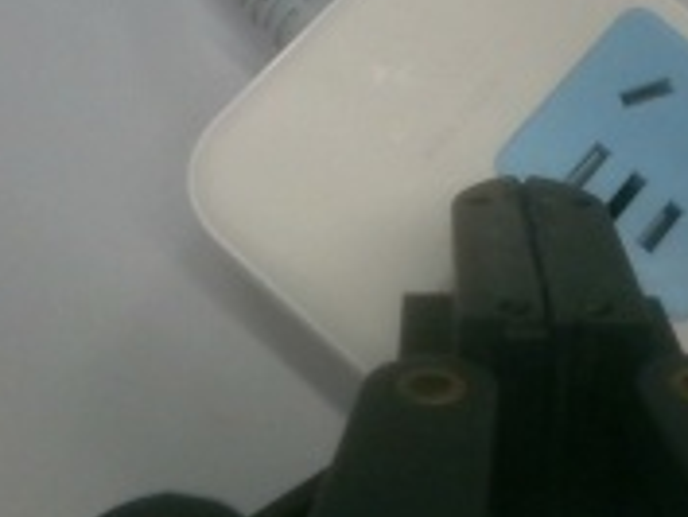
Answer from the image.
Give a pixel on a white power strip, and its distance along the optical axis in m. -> column 402, row 95, 0.12 m
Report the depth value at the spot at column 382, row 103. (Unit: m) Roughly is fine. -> 0.12 m
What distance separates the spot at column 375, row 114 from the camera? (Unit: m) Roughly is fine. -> 0.12 m
